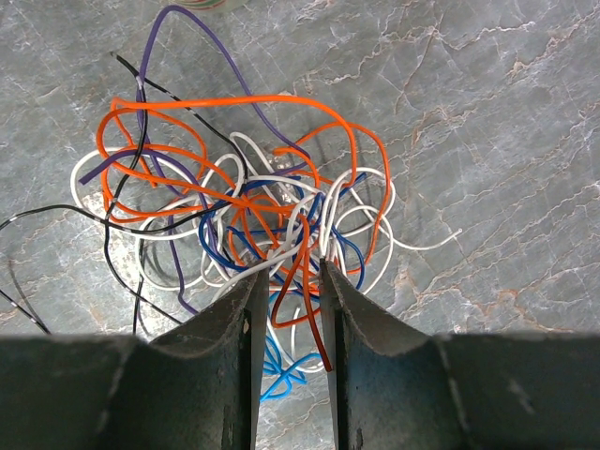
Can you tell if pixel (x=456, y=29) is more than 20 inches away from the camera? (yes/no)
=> No.
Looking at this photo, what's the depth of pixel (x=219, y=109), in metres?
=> The camera is 0.180 metres from pixel (x=219, y=109).
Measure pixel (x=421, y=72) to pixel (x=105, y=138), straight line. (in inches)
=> Best guess: 6.4 inches.
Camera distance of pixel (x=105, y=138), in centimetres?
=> I'd say 17.4 centimetres.
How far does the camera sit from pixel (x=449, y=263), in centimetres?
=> Close to 21.9 centimetres.
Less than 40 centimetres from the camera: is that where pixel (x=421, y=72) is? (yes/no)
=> Yes.
